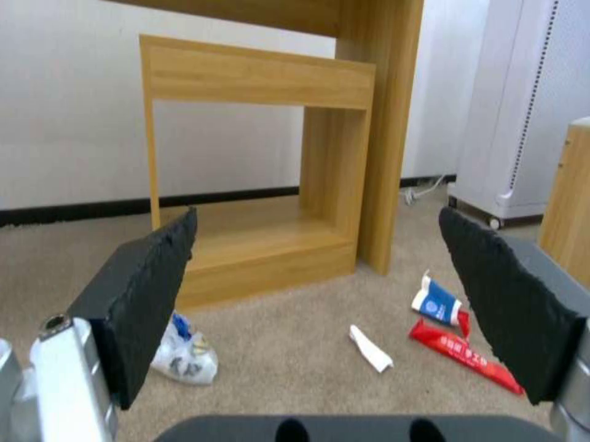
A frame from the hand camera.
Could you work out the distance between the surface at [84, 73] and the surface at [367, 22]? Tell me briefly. Straight-line distance, the surface at [84, 73] to the surface at [367, 22]: 98.9 cm.
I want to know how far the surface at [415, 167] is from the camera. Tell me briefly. The surface at [415, 167] has a depth from the camera of 189.9 cm.
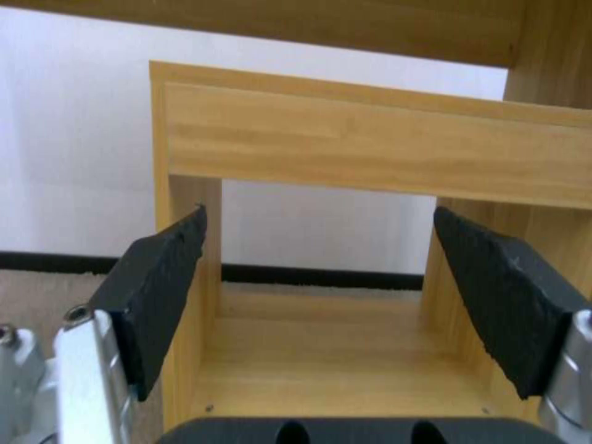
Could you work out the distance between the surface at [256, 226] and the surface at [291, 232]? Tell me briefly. Straight-line distance, the surface at [256, 226] to the surface at [291, 232]: 11.8 cm.
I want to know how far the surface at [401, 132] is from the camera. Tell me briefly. The surface at [401, 132] has a depth from the camera of 35.0 cm.
